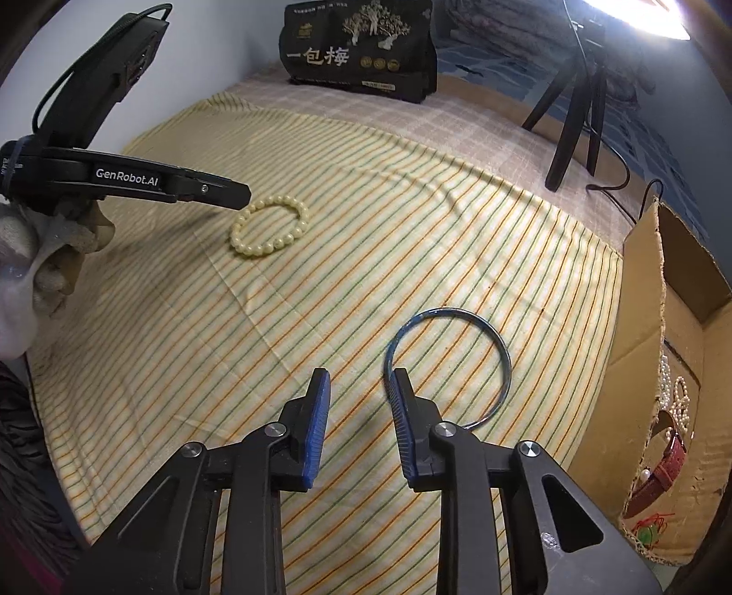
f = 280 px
Camera-wise, point (433,424) or point (480,318), which is closer?
point (433,424)
So how far away from us is point (371,166) in this picture? A rough figure will do.
22 centimeters
Which sits further from the lens, point (295,195) or point (408,250)?
point (295,195)
If you stretched a string from point (476,311) straight to point (295,195), how long would it be? A rough figure will do.
16 centimeters
